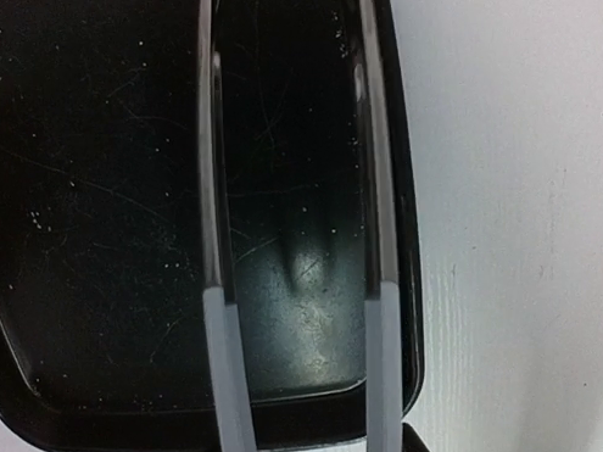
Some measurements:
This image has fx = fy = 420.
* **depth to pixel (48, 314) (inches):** 7.6
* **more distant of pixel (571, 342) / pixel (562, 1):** pixel (571, 342)
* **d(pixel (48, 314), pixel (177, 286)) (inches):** 3.2
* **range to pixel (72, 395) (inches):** 8.1
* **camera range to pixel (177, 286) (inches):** 7.4
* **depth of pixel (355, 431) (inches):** 7.4
